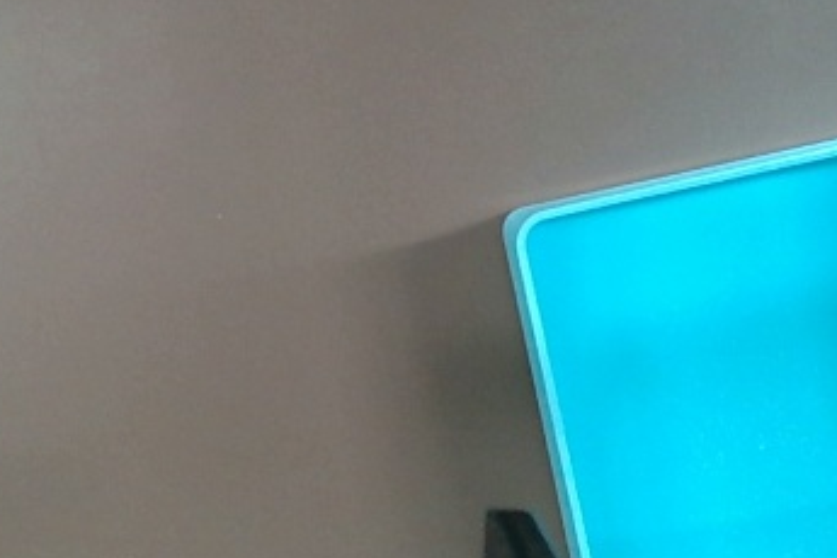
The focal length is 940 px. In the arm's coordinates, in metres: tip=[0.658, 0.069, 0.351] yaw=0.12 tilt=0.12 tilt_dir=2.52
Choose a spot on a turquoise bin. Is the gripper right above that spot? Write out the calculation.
Turquoise bin: at (789, 348)
Going straight down, the gripper lands at: (311, 272)
Offset right in the picture ≈ 0.257 m
Offset up in the picture ≈ -0.042 m
Picture right, in the arm's axes = (cos(yaw), sin(yaw)) = (cos(0.12), sin(0.12)) = (0.993, 0.120)
Picture up, in the arm's axes = (-sin(yaw), cos(yaw)) = (-0.120, 0.993)
Move = offset right * picture right + offset up * picture up = 0.257 * (0.993, 0.120) + (-0.042) * (-0.120, 0.993) = (0.260, -0.011) m
Target = tip + move = (0.658, 0.069) + (0.260, -0.011) = (0.918, 0.058) m
Distance to move = sqrt(0.260^2 + (-0.011)^2) = 0.260 m
Lined up (within 0.02 m)? 0.260 >= 0.02, so no
